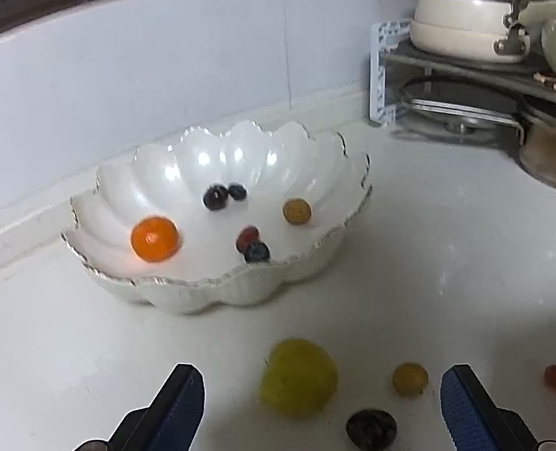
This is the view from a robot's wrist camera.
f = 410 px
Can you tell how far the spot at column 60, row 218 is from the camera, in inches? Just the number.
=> 17.2
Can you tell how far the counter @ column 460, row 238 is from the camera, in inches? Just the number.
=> 14.3
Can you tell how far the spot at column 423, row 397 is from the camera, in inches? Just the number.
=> 9.2
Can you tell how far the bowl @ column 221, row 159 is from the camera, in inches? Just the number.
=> 18.4
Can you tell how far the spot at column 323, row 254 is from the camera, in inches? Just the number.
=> 11.4
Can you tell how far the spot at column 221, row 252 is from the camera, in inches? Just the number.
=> 14.6
